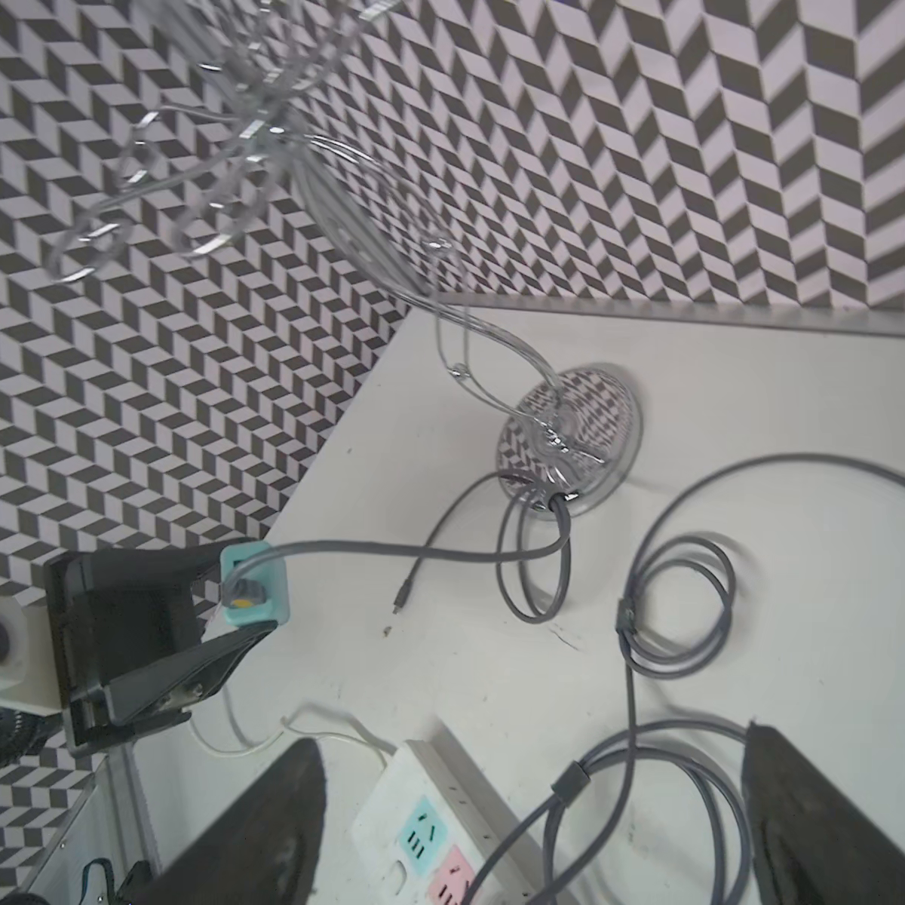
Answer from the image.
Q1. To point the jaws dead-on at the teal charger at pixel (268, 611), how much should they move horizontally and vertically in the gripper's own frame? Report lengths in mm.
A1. 126 millimetres left, then 103 millimetres down

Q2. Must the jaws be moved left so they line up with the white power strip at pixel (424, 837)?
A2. yes

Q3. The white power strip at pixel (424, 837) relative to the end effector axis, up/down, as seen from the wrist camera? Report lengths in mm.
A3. 276 millimetres down

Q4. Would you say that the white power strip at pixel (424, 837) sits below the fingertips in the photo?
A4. yes

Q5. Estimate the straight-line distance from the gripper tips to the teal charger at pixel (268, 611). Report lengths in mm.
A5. approximately 225 millimetres

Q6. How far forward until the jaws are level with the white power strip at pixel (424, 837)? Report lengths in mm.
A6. approximately 142 millimetres

